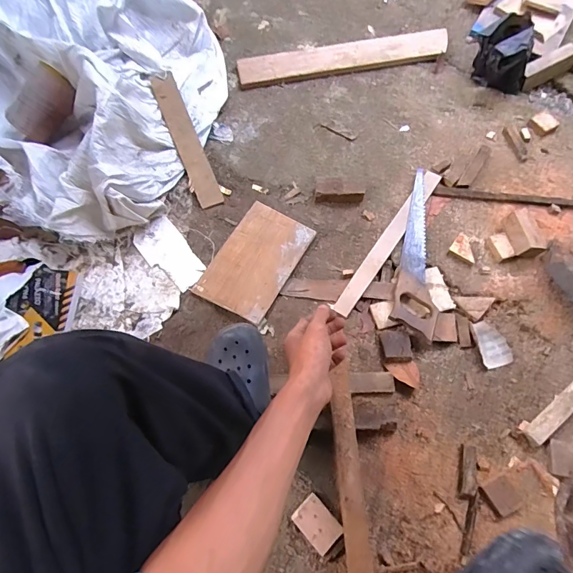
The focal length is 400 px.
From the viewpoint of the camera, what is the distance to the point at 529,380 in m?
0.805

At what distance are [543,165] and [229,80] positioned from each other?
0.873 metres

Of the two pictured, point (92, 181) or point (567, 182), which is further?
point (567, 182)

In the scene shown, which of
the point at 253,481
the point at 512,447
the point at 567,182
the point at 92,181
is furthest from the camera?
the point at 567,182

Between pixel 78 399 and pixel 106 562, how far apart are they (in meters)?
0.123

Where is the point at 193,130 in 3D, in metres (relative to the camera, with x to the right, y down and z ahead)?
(-0.246, -0.415, 1.065)

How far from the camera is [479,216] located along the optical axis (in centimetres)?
95.2

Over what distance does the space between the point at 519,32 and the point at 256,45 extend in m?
0.721

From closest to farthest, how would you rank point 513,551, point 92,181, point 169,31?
point 513,551 → point 92,181 → point 169,31

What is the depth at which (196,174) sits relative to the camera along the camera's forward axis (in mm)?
1018

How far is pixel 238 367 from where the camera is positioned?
710mm

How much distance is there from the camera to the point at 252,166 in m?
1.034

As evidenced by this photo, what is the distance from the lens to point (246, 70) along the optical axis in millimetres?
1158

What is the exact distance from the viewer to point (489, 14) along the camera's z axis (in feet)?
3.959

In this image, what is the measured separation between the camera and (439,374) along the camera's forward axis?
2.669 ft

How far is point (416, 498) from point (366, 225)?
0.577 m

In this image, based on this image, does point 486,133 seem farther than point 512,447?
Yes

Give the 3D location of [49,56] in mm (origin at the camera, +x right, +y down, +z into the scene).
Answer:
(-606, -587, 1025)

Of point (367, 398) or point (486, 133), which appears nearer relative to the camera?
point (367, 398)

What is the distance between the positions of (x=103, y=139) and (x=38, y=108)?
26.2cm

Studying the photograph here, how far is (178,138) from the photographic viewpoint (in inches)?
41.16

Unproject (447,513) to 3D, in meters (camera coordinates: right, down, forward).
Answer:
(0.286, 0.403, 0.711)

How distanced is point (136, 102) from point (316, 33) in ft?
1.969
